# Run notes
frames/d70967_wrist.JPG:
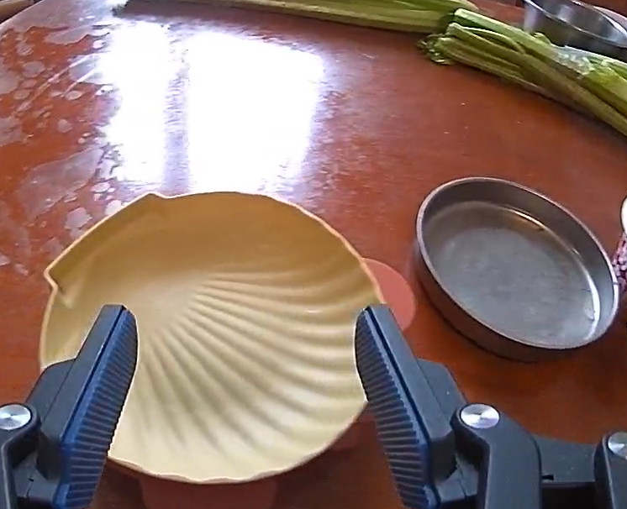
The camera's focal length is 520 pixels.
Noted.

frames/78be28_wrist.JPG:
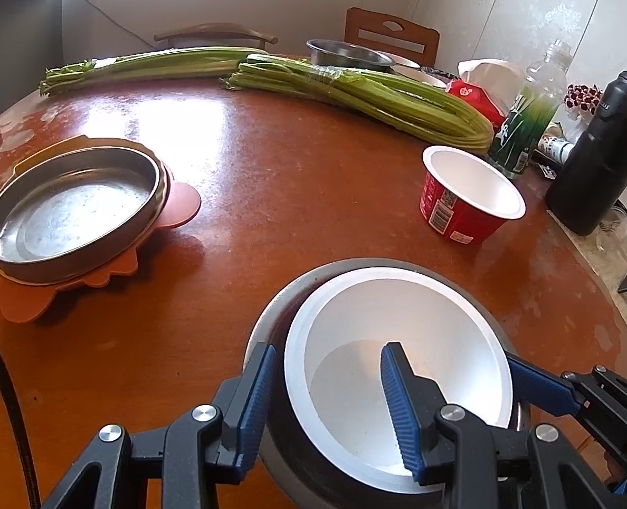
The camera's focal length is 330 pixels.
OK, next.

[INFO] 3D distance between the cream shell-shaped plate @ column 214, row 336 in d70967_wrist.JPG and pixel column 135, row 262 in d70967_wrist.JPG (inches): 2.1
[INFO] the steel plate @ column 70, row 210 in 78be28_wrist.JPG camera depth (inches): 7.3
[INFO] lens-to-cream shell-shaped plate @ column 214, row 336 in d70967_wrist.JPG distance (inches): 8.8
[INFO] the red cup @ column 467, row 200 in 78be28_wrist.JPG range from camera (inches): 9.1
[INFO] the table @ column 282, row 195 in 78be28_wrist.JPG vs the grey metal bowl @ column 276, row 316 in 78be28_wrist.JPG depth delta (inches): 5.2
